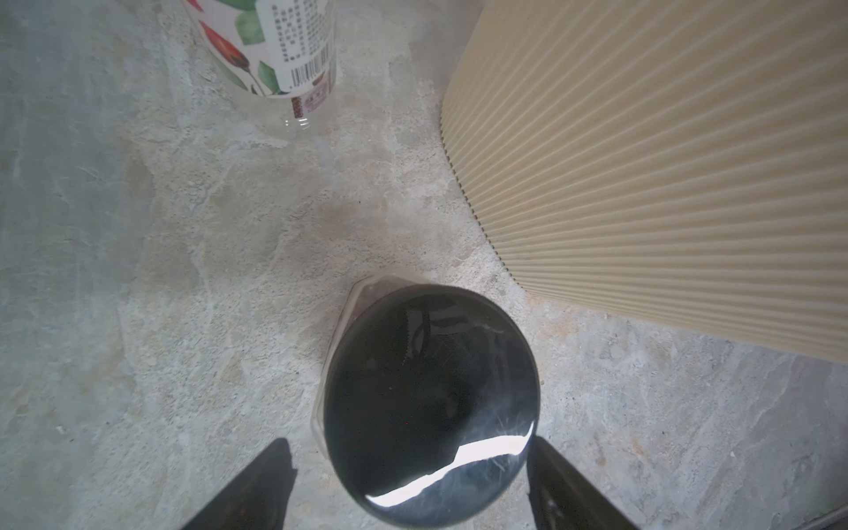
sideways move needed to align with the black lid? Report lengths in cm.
right 0.6 centimeters
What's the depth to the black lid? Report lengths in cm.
~9.7 centimeters
